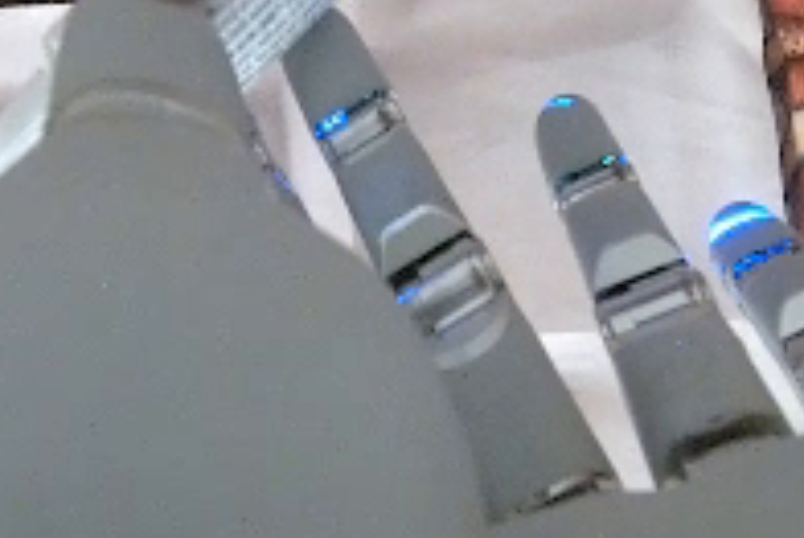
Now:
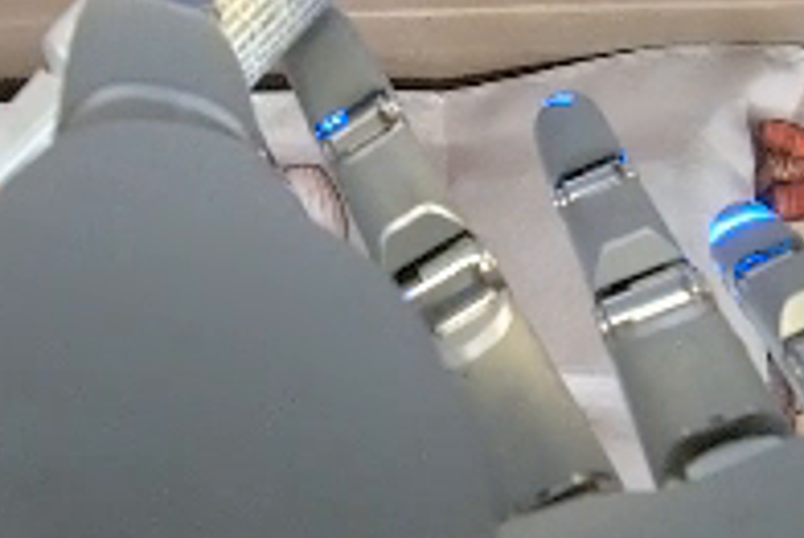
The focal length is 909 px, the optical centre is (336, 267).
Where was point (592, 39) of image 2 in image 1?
out of view
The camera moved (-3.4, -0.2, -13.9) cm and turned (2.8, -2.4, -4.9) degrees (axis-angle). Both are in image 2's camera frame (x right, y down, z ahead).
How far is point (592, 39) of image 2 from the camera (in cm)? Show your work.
Match in image 1: out of view, so can't triangulate
Depth ≈ 52.6 cm
